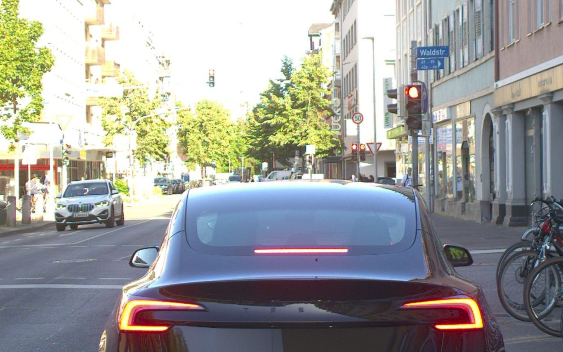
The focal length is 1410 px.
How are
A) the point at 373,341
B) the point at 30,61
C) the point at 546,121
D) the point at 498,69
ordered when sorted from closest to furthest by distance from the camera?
the point at 373,341
the point at 546,121
the point at 498,69
the point at 30,61

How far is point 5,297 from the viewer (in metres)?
17.6

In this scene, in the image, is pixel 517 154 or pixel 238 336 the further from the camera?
pixel 517 154

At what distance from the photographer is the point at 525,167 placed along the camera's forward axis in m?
37.2

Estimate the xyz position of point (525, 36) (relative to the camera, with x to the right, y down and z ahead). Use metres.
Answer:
(6.58, -3.74, 38.04)

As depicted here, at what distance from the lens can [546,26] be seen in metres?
34.5

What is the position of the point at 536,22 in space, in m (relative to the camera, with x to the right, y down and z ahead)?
(6.44, -3.85, 35.67)

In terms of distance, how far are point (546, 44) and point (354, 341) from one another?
29.6 metres

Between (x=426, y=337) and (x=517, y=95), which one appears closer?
(x=426, y=337)

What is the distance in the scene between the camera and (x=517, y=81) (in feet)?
125

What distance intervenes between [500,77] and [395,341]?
36.5 meters

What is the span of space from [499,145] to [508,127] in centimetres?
376

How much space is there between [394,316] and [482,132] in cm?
4059

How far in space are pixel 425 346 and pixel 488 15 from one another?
38033 millimetres

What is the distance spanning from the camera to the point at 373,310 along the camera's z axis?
572 cm

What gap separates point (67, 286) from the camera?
61.9 feet

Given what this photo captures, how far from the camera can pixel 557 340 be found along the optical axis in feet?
40.6

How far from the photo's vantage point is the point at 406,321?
5.75 metres

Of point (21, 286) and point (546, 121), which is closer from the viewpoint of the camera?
point (21, 286)

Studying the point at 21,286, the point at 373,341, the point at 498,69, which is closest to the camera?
the point at 373,341

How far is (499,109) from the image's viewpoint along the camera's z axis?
41.8 m

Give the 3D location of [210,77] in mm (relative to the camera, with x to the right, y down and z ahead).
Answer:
(-3268, -4468, 64727)

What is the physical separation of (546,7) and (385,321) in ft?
97.3
